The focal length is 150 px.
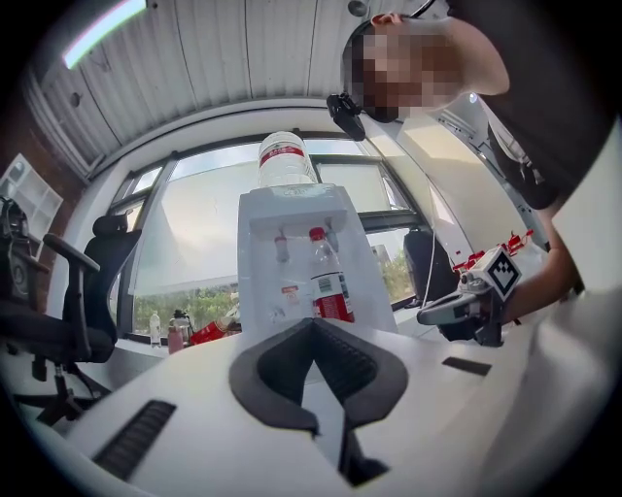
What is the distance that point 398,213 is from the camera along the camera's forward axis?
1.104 meters

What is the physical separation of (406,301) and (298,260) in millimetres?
866

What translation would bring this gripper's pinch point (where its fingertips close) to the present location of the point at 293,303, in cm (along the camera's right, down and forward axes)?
(-3.8, 4.8, 14.9)

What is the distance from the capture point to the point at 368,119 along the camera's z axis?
1.450m

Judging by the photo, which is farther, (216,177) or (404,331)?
(216,177)

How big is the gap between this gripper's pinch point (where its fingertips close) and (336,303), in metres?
0.128

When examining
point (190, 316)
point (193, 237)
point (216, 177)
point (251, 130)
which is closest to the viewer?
point (190, 316)

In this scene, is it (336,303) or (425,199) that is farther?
(425,199)

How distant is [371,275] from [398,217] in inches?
41.23

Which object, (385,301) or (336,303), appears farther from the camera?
(385,301)

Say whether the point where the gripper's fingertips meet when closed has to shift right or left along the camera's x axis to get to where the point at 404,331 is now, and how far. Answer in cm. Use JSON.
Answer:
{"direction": "right", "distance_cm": 37.3}

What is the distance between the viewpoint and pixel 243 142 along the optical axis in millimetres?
1493

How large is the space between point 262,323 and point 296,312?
64 millimetres

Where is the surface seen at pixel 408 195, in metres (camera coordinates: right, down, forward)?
(0.941, -0.506, 1.203)

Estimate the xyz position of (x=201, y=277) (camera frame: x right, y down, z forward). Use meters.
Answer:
(-0.735, 0.196, 0.852)

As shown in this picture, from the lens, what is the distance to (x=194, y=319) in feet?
2.401

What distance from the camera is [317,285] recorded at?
0.241 m

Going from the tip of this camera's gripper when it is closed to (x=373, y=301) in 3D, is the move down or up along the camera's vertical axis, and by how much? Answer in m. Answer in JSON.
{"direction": "down", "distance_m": 0.056}

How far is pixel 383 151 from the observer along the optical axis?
4.644ft

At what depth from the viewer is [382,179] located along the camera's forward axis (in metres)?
1.430

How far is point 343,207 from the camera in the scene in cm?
36.2

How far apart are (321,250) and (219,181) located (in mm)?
1452

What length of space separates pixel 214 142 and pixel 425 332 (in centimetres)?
260.8

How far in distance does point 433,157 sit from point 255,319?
1.518m

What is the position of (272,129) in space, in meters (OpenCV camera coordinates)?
(-0.469, -1.489, 1.505)

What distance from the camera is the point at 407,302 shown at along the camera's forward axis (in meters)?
0.794

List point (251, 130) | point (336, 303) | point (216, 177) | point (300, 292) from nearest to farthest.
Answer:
point (336, 303)
point (300, 292)
point (216, 177)
point (251, 130)
